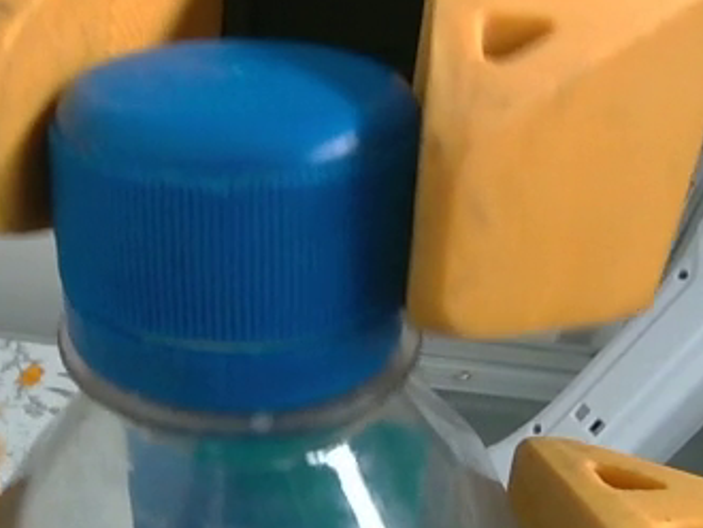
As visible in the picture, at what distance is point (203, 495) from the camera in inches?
2.56

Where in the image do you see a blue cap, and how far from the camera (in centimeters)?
(235, 211), 5.5 centimeters

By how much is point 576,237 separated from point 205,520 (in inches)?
1.38

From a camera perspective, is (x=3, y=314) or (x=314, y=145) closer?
(x=314, y=145)

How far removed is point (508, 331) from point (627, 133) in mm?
17

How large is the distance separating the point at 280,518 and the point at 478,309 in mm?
22

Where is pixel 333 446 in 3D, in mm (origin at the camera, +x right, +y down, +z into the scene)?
(-2, 14, 68)

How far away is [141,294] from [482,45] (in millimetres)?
30

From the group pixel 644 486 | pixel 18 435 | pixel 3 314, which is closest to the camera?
pixel 644 486

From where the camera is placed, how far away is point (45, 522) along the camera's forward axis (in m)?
0.07

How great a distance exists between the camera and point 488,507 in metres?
0.09

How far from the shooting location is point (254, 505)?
6.5cm

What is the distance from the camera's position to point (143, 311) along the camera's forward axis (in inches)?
2.36

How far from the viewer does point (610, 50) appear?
0.193ft

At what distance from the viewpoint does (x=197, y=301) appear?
2.30 inches

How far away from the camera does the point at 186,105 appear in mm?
57

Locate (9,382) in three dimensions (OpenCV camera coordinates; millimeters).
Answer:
(-266, 93, 636)

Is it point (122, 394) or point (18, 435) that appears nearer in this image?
point (122, 394)
